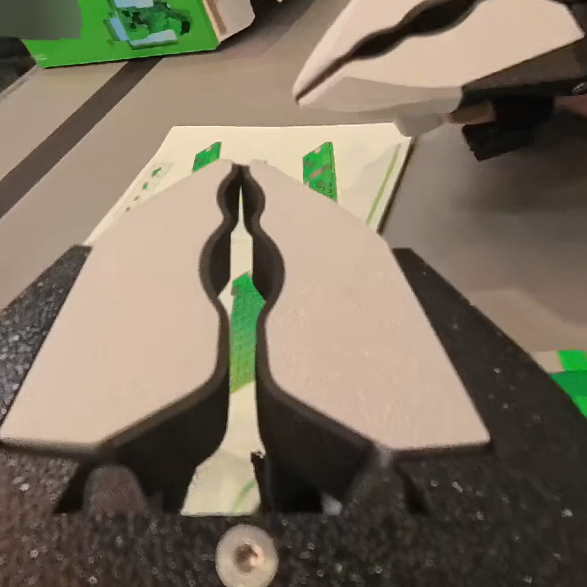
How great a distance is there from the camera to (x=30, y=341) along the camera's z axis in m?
0.075

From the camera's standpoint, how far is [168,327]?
8.0cm

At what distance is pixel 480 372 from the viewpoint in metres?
0.079

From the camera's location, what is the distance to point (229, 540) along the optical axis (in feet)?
0.185

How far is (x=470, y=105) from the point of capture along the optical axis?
0.180 metres

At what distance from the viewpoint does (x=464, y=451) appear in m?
0.071

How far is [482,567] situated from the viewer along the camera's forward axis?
5.7 cm
